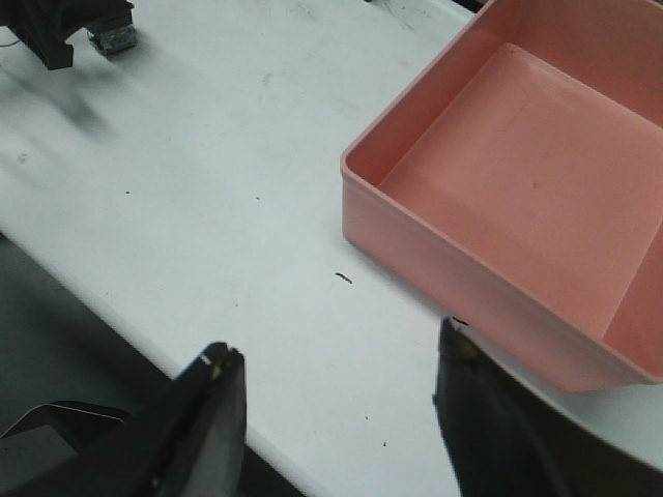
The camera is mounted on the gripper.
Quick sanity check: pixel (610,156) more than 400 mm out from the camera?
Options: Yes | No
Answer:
Yes
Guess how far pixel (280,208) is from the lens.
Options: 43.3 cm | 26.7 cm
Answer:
43.3 cm
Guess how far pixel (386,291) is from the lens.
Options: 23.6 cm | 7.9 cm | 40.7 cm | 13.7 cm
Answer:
40.7 cm
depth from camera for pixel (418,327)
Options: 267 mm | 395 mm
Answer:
395 mm
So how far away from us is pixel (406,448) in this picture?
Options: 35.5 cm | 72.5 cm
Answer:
35.5 cm
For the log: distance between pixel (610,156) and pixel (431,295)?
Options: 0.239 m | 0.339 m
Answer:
0.239 m
